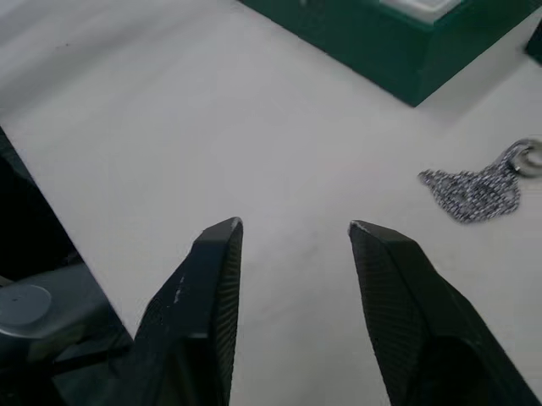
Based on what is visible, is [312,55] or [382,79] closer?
[382,79]

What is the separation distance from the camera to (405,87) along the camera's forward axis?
7.83 inches

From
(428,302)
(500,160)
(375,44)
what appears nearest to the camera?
(428,302)

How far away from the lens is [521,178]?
164mm

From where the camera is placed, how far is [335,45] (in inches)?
9.00

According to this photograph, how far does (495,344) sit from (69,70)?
374mm

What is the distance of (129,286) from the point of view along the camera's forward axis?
0.191m

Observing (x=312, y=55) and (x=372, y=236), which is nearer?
(x=372, y=236)

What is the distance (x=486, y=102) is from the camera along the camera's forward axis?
7.60 inches

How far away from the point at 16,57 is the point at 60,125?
5.59 inches

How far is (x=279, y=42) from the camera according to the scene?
26.1 cm

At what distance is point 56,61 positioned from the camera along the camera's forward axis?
0.324 meters

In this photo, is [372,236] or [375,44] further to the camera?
[375,44]

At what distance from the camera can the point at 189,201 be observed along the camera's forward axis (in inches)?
8.22

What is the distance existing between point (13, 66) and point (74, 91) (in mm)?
105

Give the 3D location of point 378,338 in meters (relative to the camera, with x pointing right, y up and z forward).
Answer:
(0.026, -0.032, 0.078)

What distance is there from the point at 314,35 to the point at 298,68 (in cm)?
2.8

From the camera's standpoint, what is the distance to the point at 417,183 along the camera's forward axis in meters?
0.178

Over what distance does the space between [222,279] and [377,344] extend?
43 millimetres

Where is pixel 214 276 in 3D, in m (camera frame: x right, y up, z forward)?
(-0.011, -0.015, 0.065)

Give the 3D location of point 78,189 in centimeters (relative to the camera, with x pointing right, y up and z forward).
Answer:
(-13.9, 0.9, 23.8)

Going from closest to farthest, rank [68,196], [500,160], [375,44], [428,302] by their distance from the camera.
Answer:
1. [428,302]
2. [500,160]
3. [375,44]
4. [68,196]
